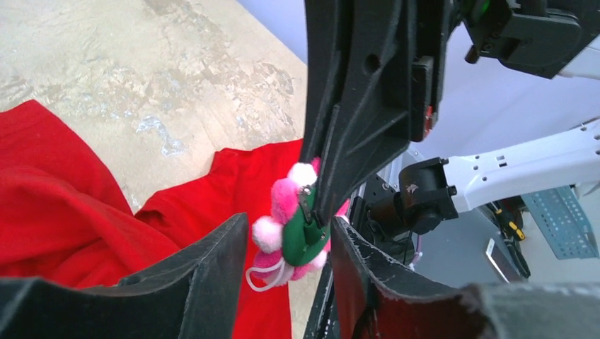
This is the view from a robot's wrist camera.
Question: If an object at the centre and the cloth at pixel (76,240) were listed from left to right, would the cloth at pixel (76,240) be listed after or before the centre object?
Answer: Before

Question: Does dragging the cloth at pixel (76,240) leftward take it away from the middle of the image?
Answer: Yes

